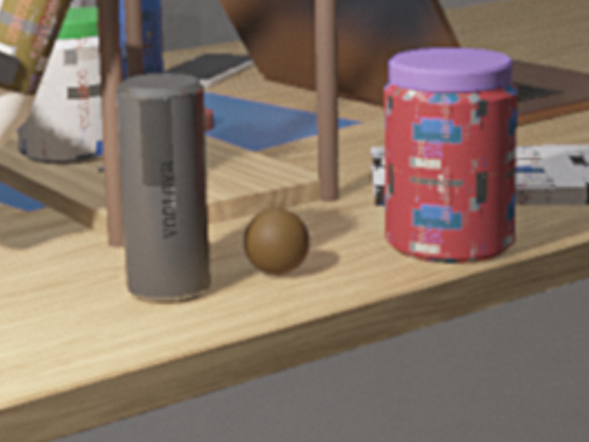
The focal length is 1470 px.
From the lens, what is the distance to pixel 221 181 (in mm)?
1100

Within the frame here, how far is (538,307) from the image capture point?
286.6 cm

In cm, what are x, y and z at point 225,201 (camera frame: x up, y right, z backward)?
(1.4, -4.9, -105.2)

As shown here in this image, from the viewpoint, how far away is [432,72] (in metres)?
0.925

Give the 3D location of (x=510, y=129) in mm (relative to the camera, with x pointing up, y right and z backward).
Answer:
(59, 137, -947)

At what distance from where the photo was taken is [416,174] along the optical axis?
3.101 ft

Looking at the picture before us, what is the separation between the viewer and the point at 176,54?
66.50 inches

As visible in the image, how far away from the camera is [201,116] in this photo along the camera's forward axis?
0.873 meters

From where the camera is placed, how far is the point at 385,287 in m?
0.919

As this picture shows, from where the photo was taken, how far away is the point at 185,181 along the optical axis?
0.873 m

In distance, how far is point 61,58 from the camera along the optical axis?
3.677 ft

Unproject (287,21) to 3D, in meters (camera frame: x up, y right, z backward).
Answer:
(0.193, -0.006, -1.411)
